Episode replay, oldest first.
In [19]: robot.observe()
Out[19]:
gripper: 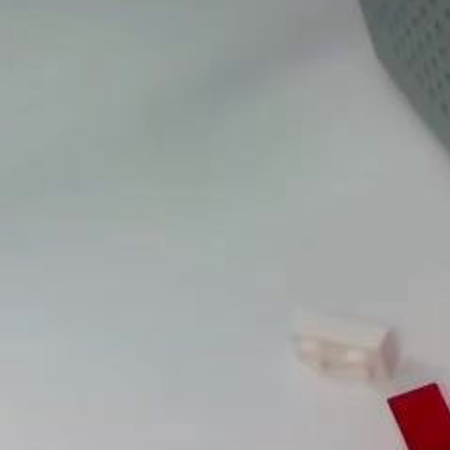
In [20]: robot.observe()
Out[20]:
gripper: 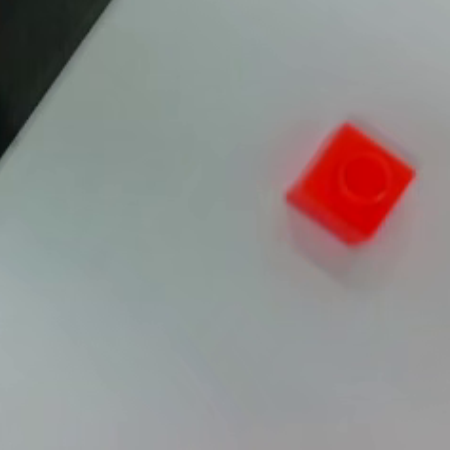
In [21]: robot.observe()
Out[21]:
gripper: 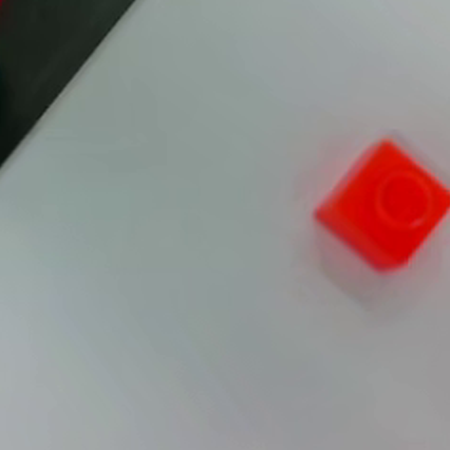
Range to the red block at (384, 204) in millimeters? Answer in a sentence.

The depth is 188 millimeters.

